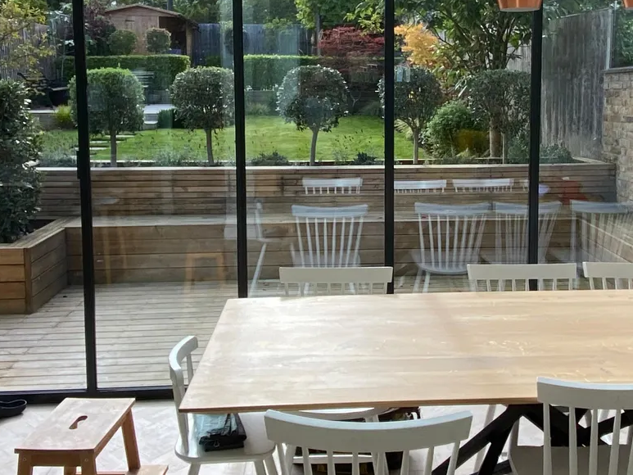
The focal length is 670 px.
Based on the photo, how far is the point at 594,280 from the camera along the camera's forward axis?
11.6 ft

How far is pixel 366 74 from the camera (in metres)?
3.42

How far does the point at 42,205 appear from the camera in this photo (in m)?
3.56

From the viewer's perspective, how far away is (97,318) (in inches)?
145

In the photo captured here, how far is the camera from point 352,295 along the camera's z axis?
2.77 metres

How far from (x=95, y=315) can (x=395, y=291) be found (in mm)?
1570

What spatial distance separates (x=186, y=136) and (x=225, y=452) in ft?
5.99

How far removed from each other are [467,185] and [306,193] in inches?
34.4

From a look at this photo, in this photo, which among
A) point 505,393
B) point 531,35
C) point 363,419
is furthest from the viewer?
point 531,35

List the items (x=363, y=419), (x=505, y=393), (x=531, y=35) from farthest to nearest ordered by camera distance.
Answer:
(x=531, y=35) → (x=363, y=419) → (x=505, y=393)

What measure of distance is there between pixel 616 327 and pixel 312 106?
1892mm

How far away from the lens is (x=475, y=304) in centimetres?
256

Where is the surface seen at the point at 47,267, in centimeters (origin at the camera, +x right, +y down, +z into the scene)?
(-136, 14, 361)

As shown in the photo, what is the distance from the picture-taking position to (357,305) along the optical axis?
2586mm

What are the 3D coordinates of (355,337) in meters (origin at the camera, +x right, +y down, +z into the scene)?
(0.14, 0.32, 2.26)

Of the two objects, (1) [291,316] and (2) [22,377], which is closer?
(1) [291,316]

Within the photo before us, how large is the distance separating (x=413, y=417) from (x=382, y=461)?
4.77 ft

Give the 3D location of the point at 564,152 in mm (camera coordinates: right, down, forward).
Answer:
(1347, -457, 3491)

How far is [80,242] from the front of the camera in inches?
141

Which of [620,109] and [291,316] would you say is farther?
[620,109]

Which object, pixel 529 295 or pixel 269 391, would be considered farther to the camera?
pixel 529 295

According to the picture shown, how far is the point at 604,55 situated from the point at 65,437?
3.02m

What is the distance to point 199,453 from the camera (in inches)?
85.0
